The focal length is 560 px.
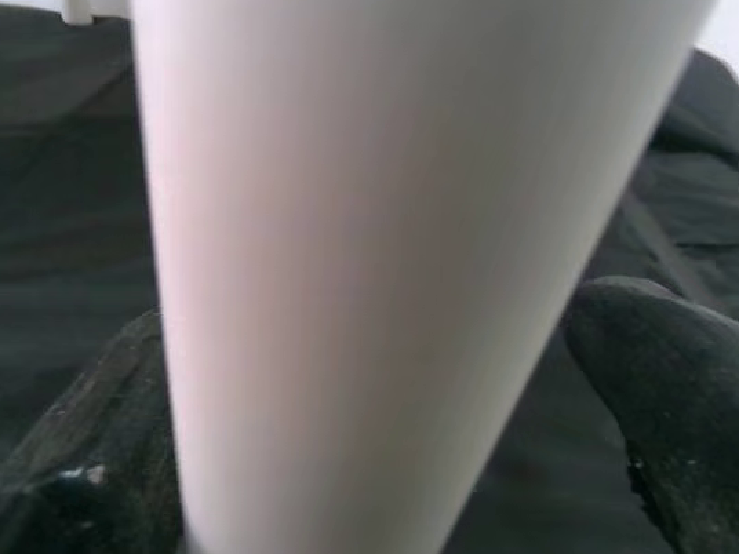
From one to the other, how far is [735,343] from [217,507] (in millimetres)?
65

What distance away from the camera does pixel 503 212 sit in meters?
0.049

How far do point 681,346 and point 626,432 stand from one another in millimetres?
15

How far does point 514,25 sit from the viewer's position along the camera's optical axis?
0.039m

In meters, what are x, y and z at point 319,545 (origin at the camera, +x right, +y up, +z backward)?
(-0.006, -0.030, -0.064)

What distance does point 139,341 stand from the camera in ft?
0.239

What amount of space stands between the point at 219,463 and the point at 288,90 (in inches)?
1.59

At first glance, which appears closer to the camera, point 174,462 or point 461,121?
point 461,121

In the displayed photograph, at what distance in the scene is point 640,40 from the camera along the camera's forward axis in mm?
47

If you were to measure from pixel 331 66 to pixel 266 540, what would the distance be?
0.052 metres

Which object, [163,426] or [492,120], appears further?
[163,426]

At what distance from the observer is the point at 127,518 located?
2.42 inches

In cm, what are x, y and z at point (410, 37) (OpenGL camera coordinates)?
(0.3, 1.7, -3.9)

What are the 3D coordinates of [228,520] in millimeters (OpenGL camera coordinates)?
(-16, -27, -64)

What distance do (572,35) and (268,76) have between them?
0.91 inches

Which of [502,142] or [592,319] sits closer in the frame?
[502,142]

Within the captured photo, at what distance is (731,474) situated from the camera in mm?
62

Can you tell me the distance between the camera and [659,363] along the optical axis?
74 millimetres

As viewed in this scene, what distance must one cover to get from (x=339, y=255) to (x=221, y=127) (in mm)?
14

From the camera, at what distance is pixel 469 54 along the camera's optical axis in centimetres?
3.9

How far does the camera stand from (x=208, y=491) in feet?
0.208

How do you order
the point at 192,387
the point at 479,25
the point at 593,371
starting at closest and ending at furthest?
1. the point at 479,25
2. the point at 192,387
3. the point at 593,371

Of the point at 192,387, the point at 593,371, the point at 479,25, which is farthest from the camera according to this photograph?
the point at 593,371
